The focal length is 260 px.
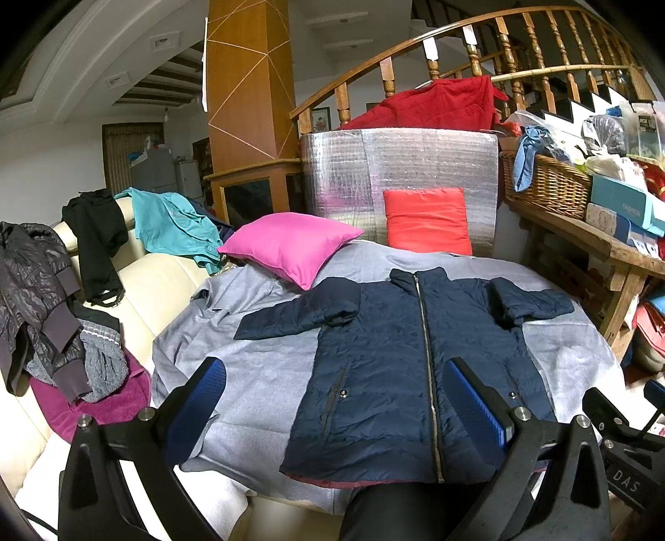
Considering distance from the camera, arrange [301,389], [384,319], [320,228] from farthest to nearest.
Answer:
[320,228] → [384,319] → [301,389]

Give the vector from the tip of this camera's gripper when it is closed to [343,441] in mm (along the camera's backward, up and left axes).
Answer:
(-193, -194, -17)

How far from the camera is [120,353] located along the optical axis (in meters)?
0.425

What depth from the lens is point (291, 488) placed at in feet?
0.942

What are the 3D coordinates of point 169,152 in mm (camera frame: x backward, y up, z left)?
(-3472, 2408, 2967)

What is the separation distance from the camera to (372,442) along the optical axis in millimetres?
307

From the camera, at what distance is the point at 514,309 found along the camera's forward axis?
47.8 cm

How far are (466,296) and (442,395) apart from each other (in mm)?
357

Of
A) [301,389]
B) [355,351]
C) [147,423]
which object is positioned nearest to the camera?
[147,423]

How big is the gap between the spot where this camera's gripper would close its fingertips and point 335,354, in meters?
0.387

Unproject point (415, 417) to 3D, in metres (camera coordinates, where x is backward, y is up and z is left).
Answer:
(-0.340, -0.202, -0.126)

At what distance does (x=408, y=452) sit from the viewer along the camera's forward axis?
0.277 meters

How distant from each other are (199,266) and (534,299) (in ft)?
3.514

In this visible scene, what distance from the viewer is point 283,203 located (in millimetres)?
1151

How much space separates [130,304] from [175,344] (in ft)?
0.586

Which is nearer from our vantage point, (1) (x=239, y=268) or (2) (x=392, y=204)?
(1) (x=239, y=268)

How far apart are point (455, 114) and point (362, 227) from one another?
0.787 m

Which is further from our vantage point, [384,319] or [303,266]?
[303,266]

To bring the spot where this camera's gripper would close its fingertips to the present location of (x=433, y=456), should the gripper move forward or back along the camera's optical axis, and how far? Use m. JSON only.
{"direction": "forward", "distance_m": 0.135}

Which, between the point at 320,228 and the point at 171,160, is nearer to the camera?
the point at 320,228

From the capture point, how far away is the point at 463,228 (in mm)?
1033

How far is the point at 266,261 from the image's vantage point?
2.593 feet

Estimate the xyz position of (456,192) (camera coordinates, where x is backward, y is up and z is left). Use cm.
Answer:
(-107.0, 44.9, -60.1)

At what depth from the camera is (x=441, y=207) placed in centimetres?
107.4

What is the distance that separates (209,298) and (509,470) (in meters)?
0.825

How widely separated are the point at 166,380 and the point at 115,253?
0.456m

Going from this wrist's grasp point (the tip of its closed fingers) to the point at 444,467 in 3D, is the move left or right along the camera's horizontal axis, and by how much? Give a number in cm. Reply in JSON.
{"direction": "right", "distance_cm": 14.5}
